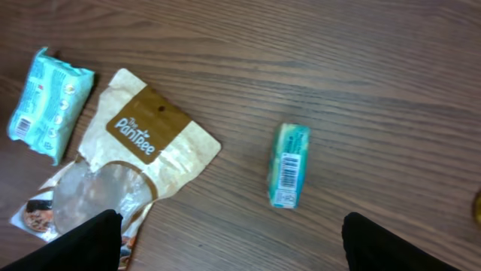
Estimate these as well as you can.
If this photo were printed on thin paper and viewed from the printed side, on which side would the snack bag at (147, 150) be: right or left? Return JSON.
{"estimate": "left"}
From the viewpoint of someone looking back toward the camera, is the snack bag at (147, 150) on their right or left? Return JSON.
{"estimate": "right"}
